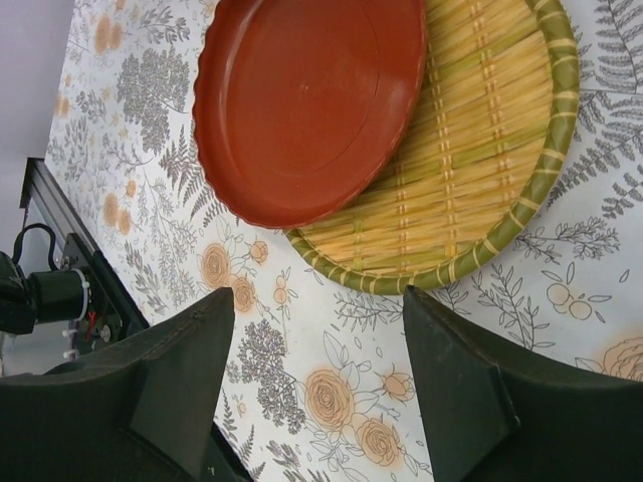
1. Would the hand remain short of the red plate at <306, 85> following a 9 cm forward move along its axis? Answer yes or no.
yes
